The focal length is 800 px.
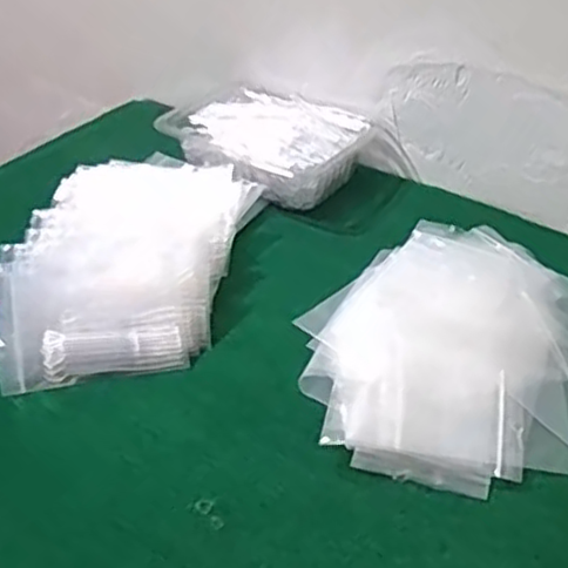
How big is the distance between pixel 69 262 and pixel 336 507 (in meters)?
0.254

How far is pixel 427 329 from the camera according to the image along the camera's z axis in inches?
20.65

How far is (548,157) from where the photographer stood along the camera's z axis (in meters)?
0.645

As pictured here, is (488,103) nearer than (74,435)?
No

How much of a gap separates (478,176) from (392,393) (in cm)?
27.8

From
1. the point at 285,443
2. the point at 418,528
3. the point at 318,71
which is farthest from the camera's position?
the point at 318,71

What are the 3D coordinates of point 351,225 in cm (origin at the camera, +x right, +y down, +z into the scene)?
(5.8, -5.0, 68.0)

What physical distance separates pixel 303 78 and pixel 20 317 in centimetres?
36.9

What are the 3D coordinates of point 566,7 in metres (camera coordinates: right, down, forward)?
(0.212, -0.208, 0.592)

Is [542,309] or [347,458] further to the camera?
[542,309]

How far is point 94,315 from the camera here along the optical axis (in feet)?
1.796

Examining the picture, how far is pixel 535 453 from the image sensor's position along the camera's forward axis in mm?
469

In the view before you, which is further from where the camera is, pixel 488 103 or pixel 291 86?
pixel 291 86

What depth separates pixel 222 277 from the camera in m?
0.613

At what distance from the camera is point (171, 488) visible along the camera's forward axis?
46.7 centimetres

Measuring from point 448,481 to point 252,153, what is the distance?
1.119 feet

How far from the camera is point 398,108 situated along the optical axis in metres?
0.703

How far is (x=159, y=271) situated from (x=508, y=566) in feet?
0.997

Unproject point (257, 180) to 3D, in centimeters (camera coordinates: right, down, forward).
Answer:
(-2.2, -8.9, 68.9)

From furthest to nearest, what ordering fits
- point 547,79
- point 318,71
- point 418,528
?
point 318,71
point 547,79
point 418,528

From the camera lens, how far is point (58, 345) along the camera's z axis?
533 millimetres

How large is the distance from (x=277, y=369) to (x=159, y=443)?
9.6cm

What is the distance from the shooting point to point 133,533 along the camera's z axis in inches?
17.42
